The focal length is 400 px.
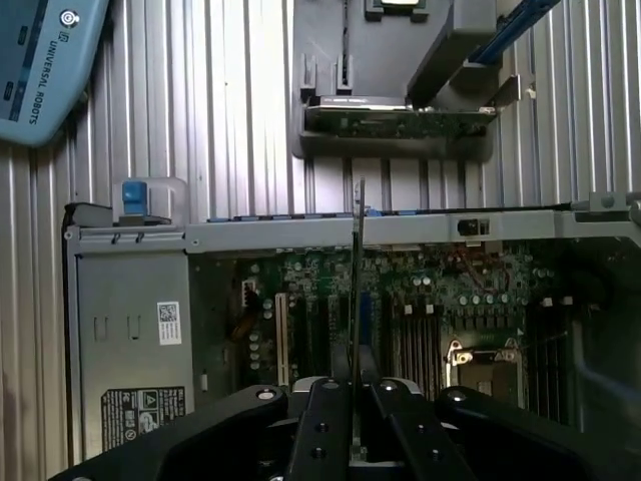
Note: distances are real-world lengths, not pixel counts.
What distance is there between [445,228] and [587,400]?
278mm

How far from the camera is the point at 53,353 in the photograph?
1.288ft

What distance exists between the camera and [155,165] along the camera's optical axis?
15.77 inches

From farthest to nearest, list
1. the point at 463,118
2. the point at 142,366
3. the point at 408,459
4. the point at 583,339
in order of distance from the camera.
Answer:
the point at 583,339, the point at 463,118, the point at 142,366, the point at 408,459

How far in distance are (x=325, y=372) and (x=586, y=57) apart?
429 millimetres

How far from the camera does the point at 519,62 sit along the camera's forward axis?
0.414 meters

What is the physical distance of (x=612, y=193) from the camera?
0.843 ft

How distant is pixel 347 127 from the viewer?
36.0 cm

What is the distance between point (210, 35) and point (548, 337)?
0.460m

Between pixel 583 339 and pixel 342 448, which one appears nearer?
pixel 342 448

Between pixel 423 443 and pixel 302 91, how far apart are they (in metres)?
0.361

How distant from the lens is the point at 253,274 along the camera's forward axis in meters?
0.385

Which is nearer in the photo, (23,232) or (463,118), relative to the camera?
(463,118)

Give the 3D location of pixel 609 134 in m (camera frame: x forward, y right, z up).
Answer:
(0.415, 0.309, 0.118)

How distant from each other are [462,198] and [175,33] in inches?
13.51

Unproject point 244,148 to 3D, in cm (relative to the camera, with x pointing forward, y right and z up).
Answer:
(40.4, -7.7, 9.9)

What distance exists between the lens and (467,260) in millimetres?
389

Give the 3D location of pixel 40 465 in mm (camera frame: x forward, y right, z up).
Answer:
(388, -278, -219)

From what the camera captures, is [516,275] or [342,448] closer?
[342,448]

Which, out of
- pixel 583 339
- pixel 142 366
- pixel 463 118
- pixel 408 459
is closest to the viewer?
pixel 408 459

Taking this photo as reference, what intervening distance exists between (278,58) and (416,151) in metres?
0.172

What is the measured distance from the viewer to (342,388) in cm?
11.3

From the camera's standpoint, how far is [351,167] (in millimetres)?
408
